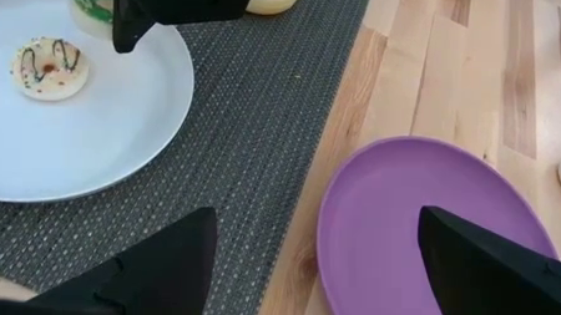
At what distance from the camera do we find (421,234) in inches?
4.13

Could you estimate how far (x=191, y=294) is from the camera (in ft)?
0.283

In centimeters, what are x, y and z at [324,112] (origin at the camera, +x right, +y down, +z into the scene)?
(3.8, -3.9, 34.8)

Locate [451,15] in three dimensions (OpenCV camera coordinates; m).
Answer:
(0.202, -0.167, 0.470)

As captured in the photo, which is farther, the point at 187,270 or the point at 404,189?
the point at 404,189

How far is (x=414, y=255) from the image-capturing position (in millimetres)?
297

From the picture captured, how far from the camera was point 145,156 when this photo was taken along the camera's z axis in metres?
0.265

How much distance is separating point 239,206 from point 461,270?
0.214 m

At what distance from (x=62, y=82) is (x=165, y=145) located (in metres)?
0.082

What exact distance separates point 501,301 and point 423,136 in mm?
311

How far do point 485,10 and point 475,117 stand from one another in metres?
0.183

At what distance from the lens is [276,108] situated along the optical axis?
336 millimetres

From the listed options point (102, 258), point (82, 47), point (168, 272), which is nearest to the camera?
point (168, 272)

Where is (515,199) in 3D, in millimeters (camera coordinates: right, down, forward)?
(191, 34, 323)

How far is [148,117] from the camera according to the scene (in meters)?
0.293

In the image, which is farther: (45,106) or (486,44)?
(486,44)

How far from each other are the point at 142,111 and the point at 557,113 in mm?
425

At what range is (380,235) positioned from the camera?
0.297m

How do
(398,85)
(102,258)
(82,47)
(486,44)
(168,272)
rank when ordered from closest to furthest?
(168,272), (102,258), (82,47), (398,85), (486,44)

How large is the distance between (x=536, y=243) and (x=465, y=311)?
0.282m

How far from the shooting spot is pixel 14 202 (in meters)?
0.226

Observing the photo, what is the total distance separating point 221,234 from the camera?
273mm

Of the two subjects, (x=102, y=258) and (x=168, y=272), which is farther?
(x=102, y=258)
